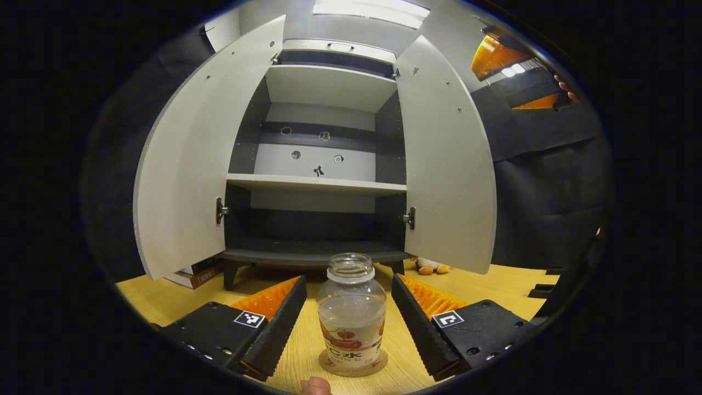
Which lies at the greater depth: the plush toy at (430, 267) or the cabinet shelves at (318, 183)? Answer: the plush toy
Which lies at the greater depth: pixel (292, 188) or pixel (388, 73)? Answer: pixel (388, 73)
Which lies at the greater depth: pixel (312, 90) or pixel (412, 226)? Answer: pixel (312, 90)
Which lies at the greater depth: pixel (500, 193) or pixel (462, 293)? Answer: pixel (500, 193)
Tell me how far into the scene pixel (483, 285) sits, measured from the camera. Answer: 333 mm
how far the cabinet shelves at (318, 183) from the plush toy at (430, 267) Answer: 425 mm
